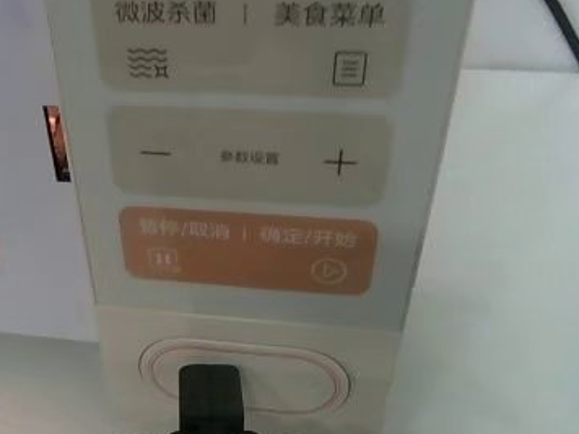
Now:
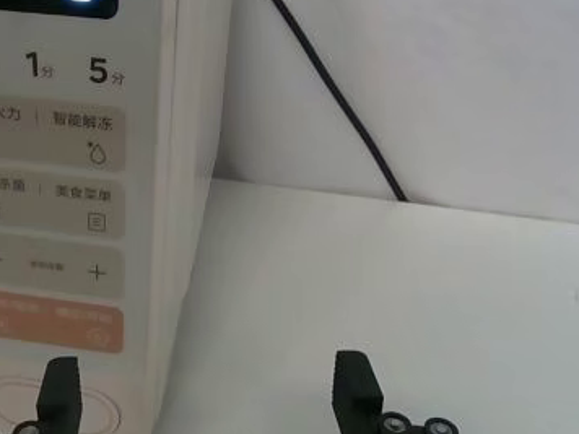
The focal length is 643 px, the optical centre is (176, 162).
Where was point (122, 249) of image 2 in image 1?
[392, 116]
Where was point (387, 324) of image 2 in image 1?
out of view
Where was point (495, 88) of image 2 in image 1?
out of view
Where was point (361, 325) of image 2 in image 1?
out of view
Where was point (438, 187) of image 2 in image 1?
out of view
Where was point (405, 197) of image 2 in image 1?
out of view
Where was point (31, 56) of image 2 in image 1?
out of view
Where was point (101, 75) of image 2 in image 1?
out of view
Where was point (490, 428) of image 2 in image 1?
out of view
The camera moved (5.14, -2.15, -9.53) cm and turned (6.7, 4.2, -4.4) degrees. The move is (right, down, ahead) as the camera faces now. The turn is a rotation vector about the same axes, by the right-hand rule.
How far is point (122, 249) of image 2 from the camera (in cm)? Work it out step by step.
Same point in image 1: (392, 116)
Lens distortion: small
Without the rotation = (392, 116) rotated by (-6.7, -4.2, 4.4) degrees = (341, 206)
Parallax in x = 341 - 122 = 219 px
Pixels from centre = 341 - 176 = 165 px
Depth = (focal length × move right - pixels from centre × move ahead) / parallax = (643 × 5.14 - 165 × (-9.53)) / 219 = (3305.02 - (-1572.45)) / 219 = 4877.47 / 219 = 22.3 cm
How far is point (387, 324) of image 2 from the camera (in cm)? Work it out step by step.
Same point in image 1: out of view, so can't triangulate
Depth by eye ≈ 38.9 cm
